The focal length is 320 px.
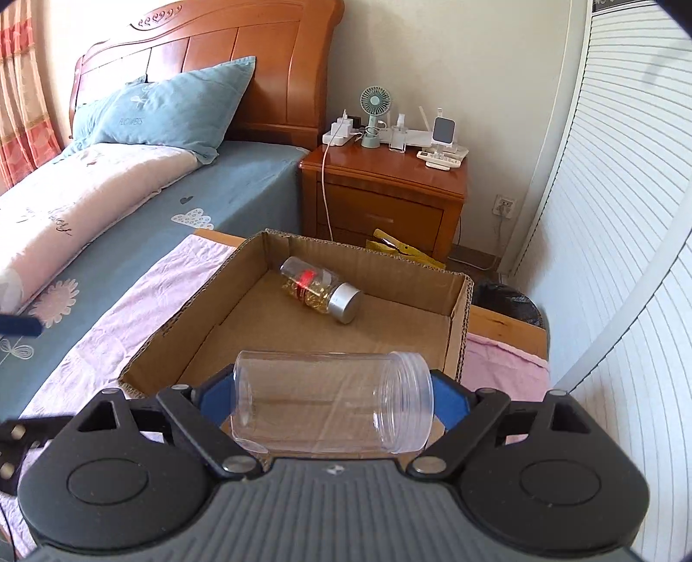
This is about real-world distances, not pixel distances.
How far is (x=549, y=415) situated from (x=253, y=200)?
0.786m

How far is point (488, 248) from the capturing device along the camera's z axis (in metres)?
1.245

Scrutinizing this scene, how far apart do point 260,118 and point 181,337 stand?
38.70 inches

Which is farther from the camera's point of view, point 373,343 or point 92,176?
point 92,176

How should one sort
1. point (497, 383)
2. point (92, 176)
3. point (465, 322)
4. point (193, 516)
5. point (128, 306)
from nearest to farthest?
1. point (193, 516)
2. point (465, 322)
3. point (497, 383)
4. point (128, 306)
5. point (92, 176)

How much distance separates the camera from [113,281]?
522 mm

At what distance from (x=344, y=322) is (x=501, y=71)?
1.053 metres

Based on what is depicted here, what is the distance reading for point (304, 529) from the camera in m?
0.039

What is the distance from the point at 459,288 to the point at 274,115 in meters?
0.951

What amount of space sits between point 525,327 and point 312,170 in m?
0.707

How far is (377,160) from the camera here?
88.0cm

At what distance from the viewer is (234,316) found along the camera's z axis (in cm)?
35.0

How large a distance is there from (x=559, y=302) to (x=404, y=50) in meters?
0.944

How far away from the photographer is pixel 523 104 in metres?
0.821

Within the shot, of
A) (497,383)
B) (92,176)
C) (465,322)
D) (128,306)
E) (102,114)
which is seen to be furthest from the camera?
(102,114)

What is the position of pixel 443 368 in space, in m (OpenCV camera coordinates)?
(0.108, 0.072, 0.302)

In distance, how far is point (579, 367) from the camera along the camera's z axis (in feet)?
1.560

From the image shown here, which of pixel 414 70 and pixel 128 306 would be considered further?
pixel 414 70

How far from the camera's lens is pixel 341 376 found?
0.452 feet

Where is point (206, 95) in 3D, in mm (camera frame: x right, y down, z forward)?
(-412, -648, 830)

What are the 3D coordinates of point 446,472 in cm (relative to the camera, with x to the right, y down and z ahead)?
(2.1, 3.4, 5.2)

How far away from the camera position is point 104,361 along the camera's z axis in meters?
0.308
